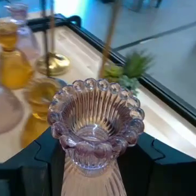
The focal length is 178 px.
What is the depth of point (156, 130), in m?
0.43
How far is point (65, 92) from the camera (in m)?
0.08
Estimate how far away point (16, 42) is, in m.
0.27
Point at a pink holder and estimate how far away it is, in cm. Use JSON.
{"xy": [93, 128], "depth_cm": 8.9}
